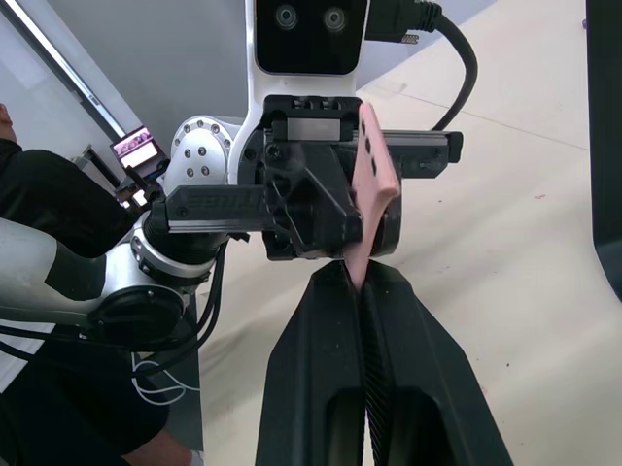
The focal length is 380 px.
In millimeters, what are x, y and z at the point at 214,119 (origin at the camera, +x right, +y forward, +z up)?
(-58, 226, 66)

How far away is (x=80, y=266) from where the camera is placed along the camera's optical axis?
27.4cm

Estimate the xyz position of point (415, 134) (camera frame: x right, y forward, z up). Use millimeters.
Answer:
(40, 147, 38)

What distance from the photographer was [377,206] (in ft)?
0.230

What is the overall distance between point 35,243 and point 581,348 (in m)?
0.343

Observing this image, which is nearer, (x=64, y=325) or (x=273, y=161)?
(x=273, y=161)

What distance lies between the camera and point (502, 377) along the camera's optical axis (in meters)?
0.217

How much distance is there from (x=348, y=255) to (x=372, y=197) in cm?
1.8

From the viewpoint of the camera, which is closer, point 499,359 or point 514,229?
point 499,359

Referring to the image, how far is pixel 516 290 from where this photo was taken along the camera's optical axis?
253mm

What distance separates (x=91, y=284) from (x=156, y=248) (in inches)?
2.26

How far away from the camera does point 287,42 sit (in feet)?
0.464

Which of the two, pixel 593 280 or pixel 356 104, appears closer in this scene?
pixel 356 104

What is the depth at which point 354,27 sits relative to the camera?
0.465 ft

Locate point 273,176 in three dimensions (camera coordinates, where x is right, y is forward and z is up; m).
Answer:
(-0.012, 0.120, 0.018)

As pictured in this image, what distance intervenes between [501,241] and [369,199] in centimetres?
25.5

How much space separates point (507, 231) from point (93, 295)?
31.0cm

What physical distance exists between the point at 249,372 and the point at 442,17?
0.276 m

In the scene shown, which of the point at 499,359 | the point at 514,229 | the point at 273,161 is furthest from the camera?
the point at 514,229

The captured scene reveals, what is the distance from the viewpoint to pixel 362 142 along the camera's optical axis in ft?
0.266

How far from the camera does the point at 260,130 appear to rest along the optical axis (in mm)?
154

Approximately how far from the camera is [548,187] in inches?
12.10

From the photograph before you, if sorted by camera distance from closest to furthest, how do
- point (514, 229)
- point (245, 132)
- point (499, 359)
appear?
point (245, 132)
point (499, 359)
point (514, 229)
